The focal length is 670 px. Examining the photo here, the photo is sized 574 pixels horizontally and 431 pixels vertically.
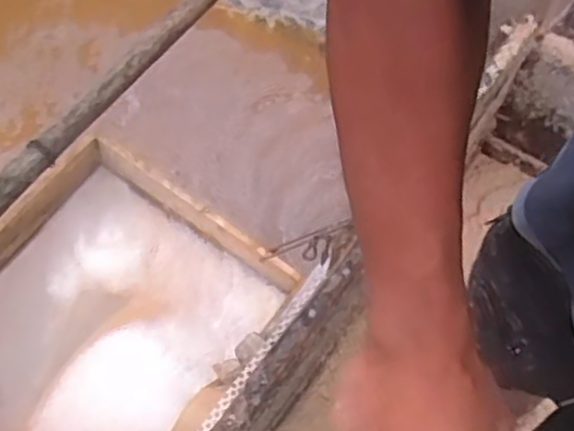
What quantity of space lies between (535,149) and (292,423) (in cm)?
74.7

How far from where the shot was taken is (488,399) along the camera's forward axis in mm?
393

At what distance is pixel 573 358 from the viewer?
0.571 metres

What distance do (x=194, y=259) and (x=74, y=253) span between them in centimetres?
35.4

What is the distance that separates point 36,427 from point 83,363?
0.193 meters

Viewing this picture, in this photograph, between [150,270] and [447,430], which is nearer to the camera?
[447,430]

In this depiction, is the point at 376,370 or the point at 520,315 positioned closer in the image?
the point at 376,370

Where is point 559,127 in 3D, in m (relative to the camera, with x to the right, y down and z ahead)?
(0.516, -0.164, 1.368)

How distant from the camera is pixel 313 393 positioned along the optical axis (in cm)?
118.5

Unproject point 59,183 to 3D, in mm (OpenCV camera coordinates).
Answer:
(-626, -86, 1787)

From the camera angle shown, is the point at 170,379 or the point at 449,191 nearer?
the point at 449,191

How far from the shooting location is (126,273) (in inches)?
75.89

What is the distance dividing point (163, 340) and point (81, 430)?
0.307m

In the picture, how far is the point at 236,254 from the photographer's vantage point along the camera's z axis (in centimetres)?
180.6

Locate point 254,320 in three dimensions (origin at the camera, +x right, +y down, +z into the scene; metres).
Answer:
(-0.092, 0.281, 1.762)

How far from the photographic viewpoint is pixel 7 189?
72.35 inches

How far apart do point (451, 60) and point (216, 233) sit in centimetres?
148.4

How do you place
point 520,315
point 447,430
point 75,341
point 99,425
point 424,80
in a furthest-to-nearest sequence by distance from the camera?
point 75,341
point 99,425
point 520,315
point 447,430
point 424,80

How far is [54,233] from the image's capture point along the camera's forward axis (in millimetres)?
1976

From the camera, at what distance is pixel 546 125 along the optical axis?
1378 mm

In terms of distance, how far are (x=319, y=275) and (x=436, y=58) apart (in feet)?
3.965

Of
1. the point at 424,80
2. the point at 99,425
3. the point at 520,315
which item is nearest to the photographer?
the point at 424,80

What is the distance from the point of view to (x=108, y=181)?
203.2 cm
